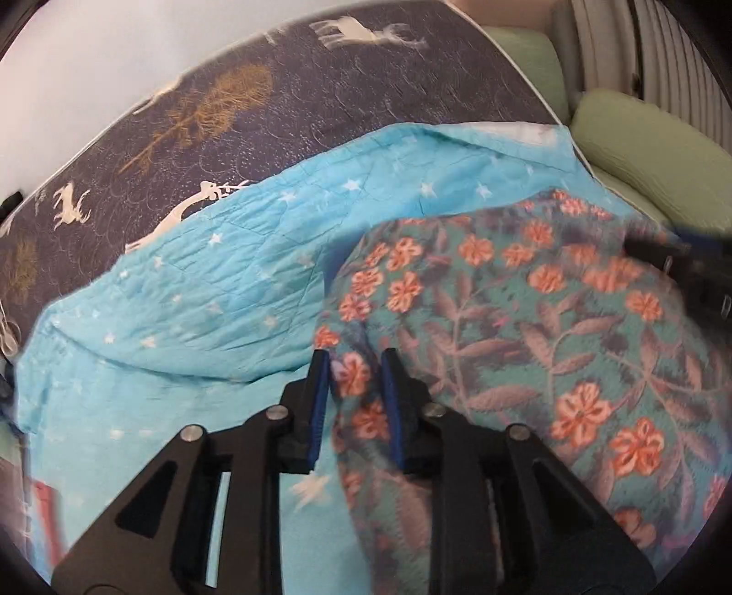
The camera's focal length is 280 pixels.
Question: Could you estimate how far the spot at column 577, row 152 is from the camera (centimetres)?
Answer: 42

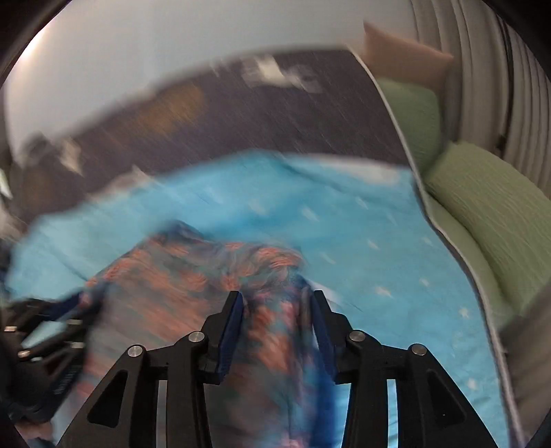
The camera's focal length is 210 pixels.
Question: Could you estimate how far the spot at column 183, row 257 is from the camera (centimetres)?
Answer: 19

